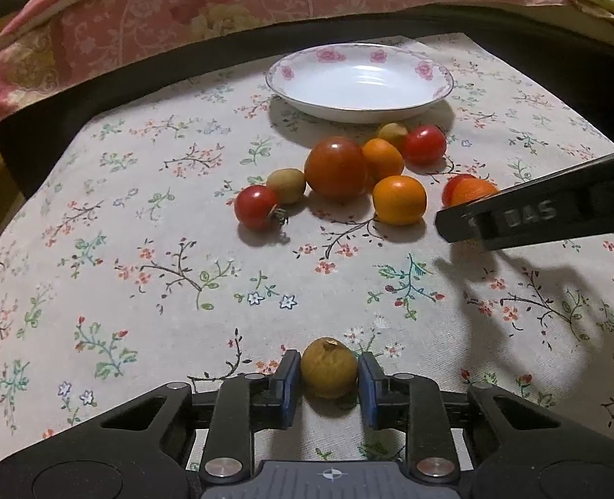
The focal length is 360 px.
1. For this image, determine the depth of the surface at x=330, y=326.
about 0.178 m
2. How far is it from the surface at x=579, y=394 over to the surface at x=393, y=281?
about 0.123 m
3. Is it the case that the surface at x=214, y=164 lies farther from the camera than the surface at x=458, y=343? Write 1 for yes and 0 for no.
1
4. Between the surface at x=579, y=394 and the surface at x=225, y=466, which is further from where the shot was taken?
the surface at x=579, y=394
5. What's the spatial distance between the surface at x=214, y=164 and the surface at x=159, y=314?
about 0.138 m
